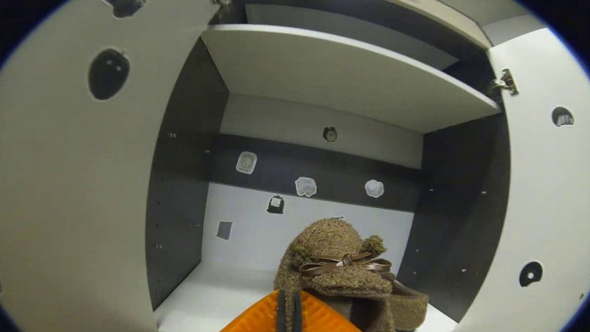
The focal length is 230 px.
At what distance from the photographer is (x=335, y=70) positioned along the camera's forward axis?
31.6cm

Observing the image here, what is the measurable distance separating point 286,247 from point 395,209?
0.880 feet

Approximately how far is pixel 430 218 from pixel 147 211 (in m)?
0.51

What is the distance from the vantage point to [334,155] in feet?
1.53

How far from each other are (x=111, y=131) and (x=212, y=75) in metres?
0.27

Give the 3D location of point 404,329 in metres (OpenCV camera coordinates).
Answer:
(0.156, 0.247, 0.195)

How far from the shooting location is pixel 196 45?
0.771ft

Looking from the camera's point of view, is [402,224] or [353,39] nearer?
[353,39]

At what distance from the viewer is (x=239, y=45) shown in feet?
0.90

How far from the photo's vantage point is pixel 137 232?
0.507ft

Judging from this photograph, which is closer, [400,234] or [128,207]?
[128,207]

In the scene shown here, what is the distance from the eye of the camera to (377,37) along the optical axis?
1.235ft

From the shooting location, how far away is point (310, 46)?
0.26m

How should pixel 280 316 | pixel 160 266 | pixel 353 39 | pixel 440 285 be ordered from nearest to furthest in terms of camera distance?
1. pixel 280 316
2. pixel 160 266
3. pixel 440 285
4. pixel 353 39

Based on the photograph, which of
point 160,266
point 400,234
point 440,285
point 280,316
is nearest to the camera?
point 280,316

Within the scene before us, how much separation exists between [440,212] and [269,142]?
1.299ft

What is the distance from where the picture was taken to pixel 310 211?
1.503ft

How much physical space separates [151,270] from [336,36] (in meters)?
0.41

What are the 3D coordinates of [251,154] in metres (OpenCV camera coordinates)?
(-0.091, -0.028, 0.459)

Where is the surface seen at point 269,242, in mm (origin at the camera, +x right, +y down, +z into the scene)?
(-55, 186, 447)

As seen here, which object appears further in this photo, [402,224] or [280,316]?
[402,224]

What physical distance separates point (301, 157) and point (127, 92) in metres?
0.37

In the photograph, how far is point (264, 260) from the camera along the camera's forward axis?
1.445ft
